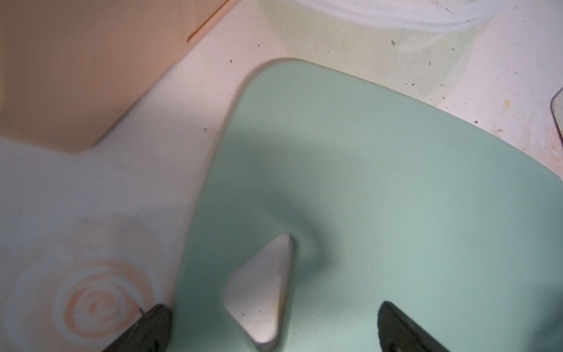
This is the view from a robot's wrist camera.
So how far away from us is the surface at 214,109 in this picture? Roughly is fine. 0.10 m.
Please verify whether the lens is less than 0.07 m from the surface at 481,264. No.
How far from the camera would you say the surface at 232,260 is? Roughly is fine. 0.10 m.
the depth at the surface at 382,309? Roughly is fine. 0.09 m.
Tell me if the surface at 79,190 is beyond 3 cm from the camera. Yes.
